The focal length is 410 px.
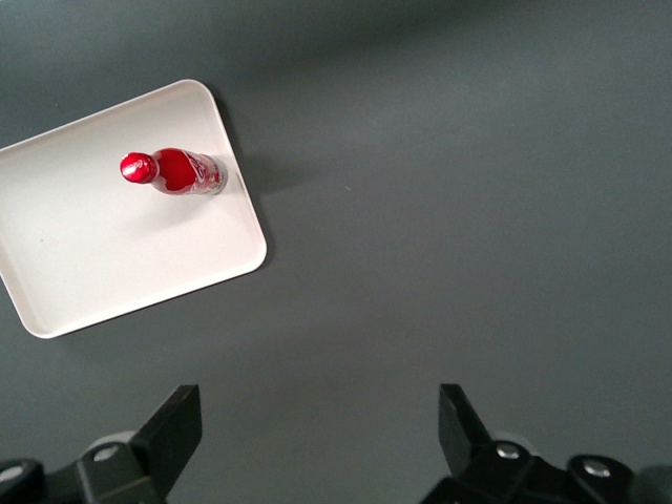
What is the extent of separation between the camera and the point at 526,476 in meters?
0.09

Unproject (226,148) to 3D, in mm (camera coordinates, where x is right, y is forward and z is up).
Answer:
(-154, 542, 140)

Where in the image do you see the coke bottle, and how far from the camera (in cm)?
[173,173], 40.6 cm

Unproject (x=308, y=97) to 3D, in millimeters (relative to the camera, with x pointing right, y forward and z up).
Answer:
(-43, 530, 204)

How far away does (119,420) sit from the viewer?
0.60 metres

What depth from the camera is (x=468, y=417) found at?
0.368 ft

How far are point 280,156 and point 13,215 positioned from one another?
0.39 m

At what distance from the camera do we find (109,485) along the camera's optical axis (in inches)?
3.38

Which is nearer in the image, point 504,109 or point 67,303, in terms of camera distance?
point 504,109

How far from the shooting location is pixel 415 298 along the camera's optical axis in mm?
562

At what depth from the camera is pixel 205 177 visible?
46.1 cm

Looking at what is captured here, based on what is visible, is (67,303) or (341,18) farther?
(67,303)

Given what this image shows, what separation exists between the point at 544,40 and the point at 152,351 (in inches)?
26.80

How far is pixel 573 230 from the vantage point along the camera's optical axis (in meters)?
0.54

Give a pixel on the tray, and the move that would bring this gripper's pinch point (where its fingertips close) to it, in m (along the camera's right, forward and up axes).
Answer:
(104, 264), offset (-0.327, 0.418, 0.037)

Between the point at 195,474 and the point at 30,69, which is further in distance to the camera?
the point at 195,474

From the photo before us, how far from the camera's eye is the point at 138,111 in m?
0.54

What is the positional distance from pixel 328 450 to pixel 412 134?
469 mm

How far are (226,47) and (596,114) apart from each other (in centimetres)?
49.1
